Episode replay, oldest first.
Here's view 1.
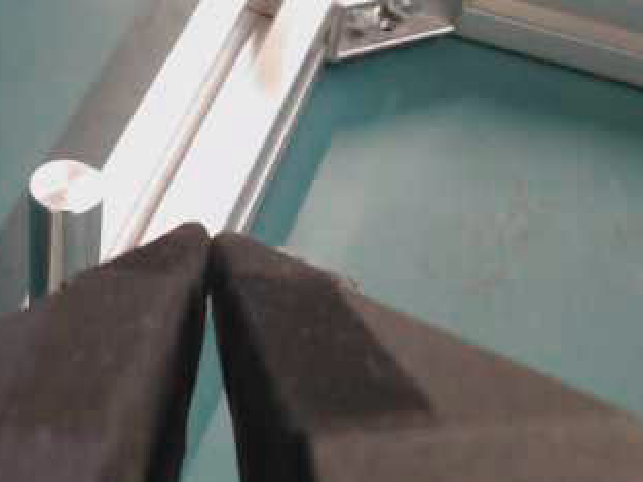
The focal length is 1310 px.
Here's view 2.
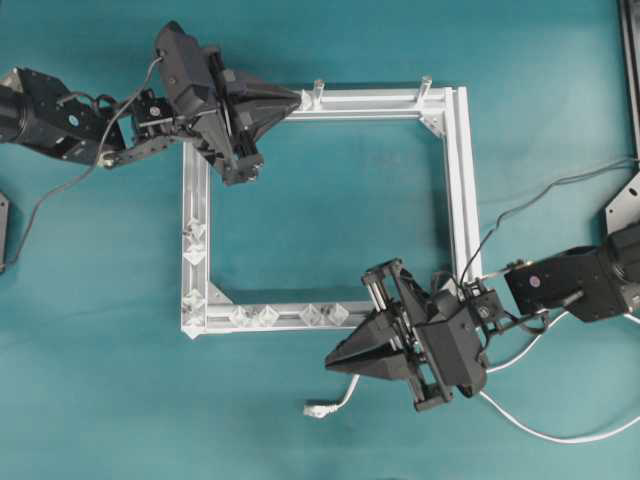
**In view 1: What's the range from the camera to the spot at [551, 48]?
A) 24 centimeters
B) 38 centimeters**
B)

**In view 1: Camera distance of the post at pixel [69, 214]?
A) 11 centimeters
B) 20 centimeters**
B)

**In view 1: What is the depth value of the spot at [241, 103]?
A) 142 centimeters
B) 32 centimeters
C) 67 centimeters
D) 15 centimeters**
B)

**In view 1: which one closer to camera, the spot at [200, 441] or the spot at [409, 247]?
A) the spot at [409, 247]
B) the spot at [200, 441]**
B)

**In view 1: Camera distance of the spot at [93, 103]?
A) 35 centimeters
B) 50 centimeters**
A)

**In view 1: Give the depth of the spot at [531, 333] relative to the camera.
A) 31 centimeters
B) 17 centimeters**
A)

